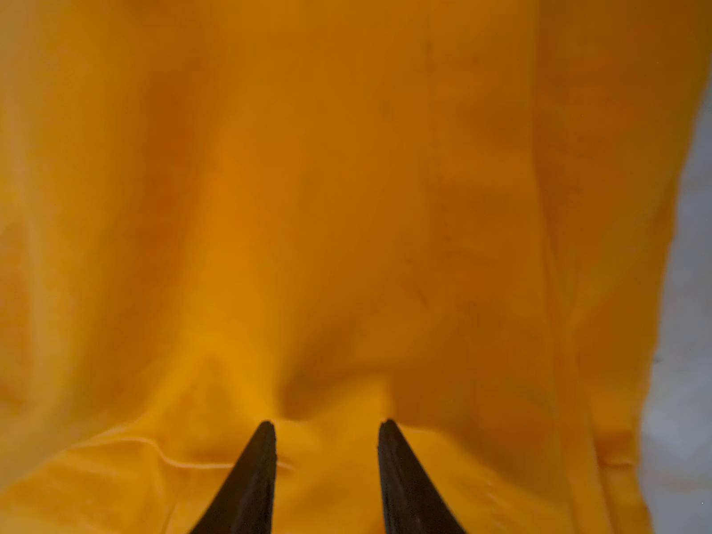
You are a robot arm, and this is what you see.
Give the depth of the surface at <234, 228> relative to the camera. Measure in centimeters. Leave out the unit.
7.9

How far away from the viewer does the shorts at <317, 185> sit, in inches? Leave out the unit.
3.1

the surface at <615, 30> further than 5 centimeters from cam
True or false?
true

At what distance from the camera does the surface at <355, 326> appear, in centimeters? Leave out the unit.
8.8

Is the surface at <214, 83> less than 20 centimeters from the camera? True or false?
true

